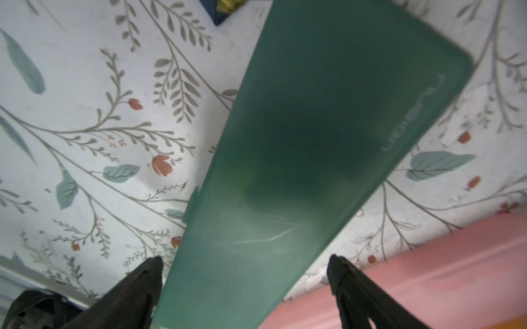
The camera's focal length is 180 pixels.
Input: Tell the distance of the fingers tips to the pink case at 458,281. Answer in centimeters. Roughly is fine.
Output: 12 cm.
